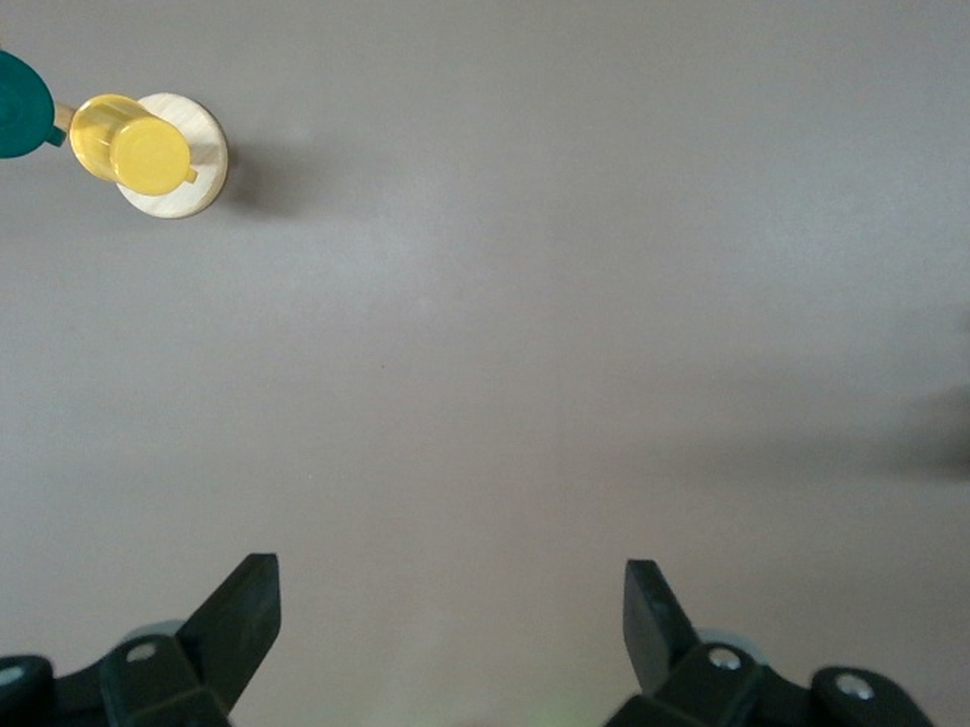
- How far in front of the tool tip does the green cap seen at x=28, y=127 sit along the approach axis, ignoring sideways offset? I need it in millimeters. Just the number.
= 234
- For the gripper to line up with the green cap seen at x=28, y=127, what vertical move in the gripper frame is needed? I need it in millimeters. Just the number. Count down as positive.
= -200
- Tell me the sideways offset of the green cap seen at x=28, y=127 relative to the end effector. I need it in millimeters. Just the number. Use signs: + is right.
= -291
